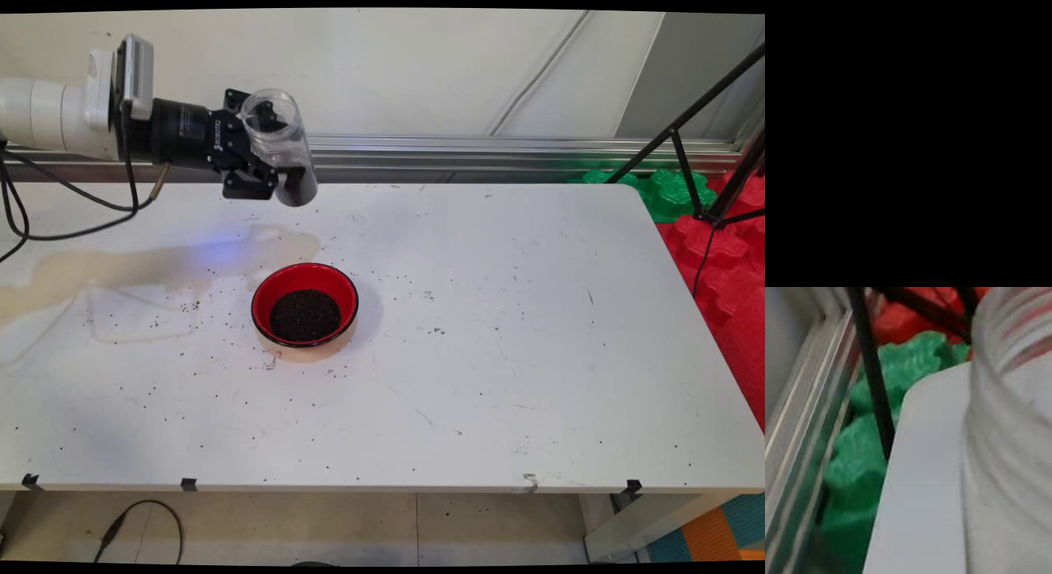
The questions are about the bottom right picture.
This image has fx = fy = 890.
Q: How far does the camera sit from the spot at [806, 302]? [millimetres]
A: 1156 mm
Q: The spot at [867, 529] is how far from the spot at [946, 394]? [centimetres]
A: 17.3 cm
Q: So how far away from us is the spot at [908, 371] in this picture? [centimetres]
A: 101.1 cm
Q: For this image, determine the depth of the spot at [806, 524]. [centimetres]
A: 87.0 cm
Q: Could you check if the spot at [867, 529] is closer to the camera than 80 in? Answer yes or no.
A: Yes
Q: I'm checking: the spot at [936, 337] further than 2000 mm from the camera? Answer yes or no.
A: No
